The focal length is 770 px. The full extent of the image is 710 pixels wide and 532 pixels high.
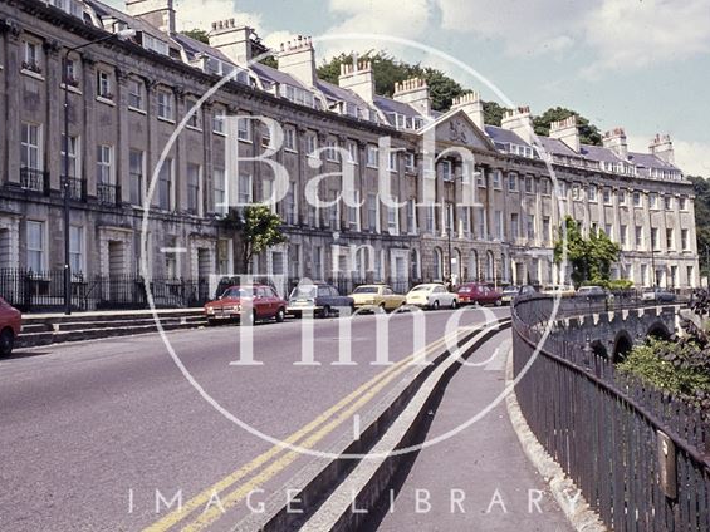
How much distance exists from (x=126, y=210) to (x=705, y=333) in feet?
97.7

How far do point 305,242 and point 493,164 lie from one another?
2728 cm

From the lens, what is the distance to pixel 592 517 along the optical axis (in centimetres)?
582

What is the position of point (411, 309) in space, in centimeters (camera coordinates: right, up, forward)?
(323, -248, 4423)

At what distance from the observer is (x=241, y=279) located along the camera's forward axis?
42.6m

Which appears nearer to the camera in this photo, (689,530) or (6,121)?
(689,530)

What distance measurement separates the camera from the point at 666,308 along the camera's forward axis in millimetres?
48109

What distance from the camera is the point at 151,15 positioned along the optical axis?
141 feet

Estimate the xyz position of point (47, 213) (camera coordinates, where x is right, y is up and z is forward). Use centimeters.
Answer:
(-1235, 209, 3102)

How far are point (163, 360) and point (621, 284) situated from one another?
204ft

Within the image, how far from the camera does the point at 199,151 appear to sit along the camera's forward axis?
41574 millimetres

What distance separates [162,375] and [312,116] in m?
39.8

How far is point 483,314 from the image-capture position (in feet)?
121

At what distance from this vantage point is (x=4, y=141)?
2961cm

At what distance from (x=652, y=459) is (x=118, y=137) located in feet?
113

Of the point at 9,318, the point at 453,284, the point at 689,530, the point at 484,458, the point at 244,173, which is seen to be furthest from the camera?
the point at 453,284

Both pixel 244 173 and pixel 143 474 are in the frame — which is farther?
pixel 244 173

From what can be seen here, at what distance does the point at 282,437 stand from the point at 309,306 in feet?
89.8

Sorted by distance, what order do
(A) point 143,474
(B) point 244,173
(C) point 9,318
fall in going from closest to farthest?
(A) point 143,474
(C) point 9,318
(B) point 244,173

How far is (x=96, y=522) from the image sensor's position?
212 inches

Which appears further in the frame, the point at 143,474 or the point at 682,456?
the point at 143,474

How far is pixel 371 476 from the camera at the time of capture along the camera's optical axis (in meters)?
6.45

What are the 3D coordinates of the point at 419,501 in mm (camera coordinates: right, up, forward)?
(553, -2033, 6681)
